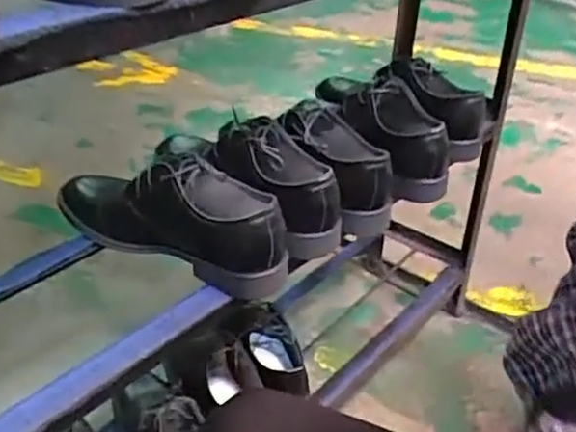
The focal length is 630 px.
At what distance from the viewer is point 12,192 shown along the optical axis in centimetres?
186.7

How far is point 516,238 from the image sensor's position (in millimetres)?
1498

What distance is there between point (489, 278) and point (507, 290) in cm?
6.7

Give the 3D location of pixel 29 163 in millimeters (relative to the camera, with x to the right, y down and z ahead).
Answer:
(-814, -165, 1986)

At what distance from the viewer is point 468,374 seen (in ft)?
3.600

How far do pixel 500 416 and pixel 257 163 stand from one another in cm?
65.1

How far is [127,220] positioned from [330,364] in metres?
0.601

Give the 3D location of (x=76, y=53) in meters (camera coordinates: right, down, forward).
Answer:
(-0.127, -0.098, 0.379)

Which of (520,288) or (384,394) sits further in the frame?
(520,288)

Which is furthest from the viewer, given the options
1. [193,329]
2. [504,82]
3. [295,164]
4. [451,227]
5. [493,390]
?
[451,227]

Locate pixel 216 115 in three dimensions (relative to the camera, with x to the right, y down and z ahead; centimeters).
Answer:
(-26.0, -36.8, 230.0)

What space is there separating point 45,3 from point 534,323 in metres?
0.354

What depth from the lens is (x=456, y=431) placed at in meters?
1.023

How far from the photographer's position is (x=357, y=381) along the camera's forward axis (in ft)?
3.145

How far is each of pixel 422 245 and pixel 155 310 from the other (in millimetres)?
552

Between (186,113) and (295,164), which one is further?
(186,113)

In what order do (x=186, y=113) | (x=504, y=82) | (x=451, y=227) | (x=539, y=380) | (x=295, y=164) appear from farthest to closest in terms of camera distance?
1. (x=186, y=113)
2. (x=451, y=227)
3. (x=504, y=82)
4. (x=295, y=164)
5. (x=539, y=380)

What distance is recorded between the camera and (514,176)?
1.737 meters

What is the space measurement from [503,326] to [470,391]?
0.710ft

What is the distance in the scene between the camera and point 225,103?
2.308m

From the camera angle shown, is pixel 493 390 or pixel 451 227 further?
pixel 451 227

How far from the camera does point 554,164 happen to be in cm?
181.3

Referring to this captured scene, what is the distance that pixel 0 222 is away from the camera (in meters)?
1.542
